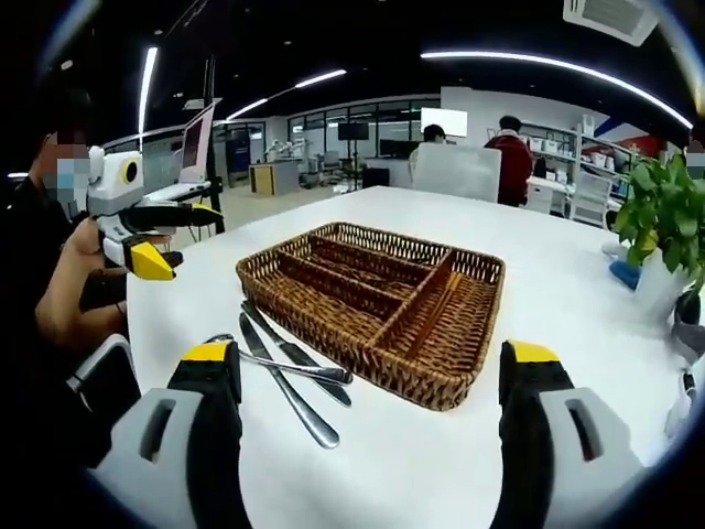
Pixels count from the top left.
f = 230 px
Input: Report the depth value at the spot at x=264, y=140.
Output: 540.6 centimetres
Input: The spot at x=389, y=130 — depth?
Output: 496.0 centimetres
Input: Checking: how far is the spot at x=264, y=140 from the spot at x=429, y=294?
Output: 649.4 centimetres
